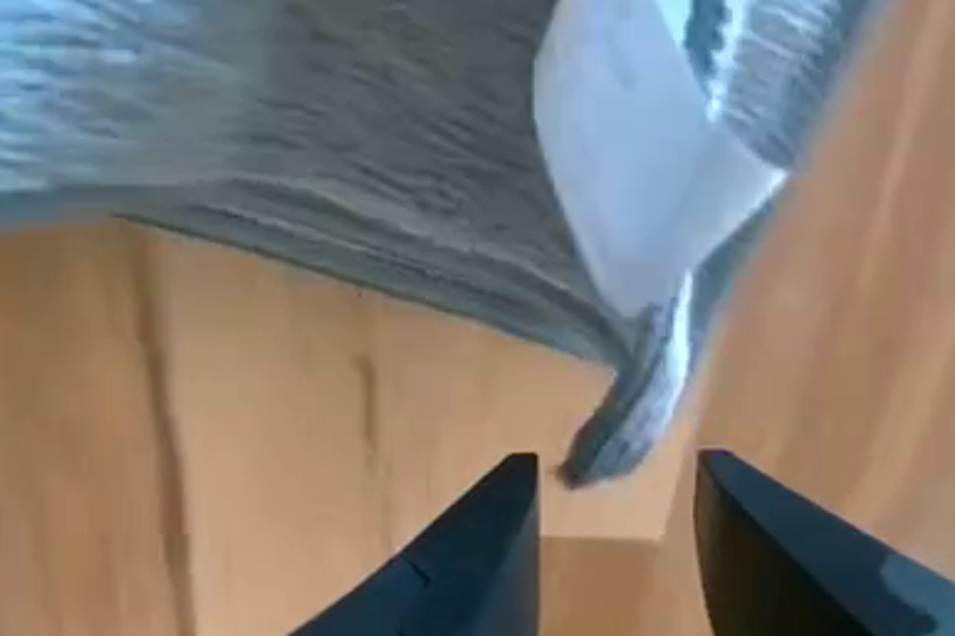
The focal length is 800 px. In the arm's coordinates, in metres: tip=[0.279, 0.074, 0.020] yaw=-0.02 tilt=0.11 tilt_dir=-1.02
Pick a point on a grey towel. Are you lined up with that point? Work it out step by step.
Grey towel: pixel (223, 70)
Spot straight below the gripper: (595, 377)
Gap right in the picture: about -0.052 m
Gap up in the picture: about 0.051 m
Picture right, in the arm's axes = (cos(yaw), sin(yaw)) = (cos(-0.02), sin(-0.02)) = (1.000, -0.020)
Picture up, in the arm's axes = (-sin(yaw), cos(yaw)) = (0.020, 1.000)
Move = gap right * picture right + gap up * picture up = -0.052 * (1.000, -0.020) + 0.051 * (0.020, 1.000) = (-0.051, 0.052) m
Goal = tip + move = (0.279, 0.074) + (-0.051, 0.052) = (0.228, 0.126) m
Distance to move = sqrt((-0.051)^2 + 0.052^2) = 0.073 m
Lined up (within 0.02 m)? 0.073 >= 0.02, so no
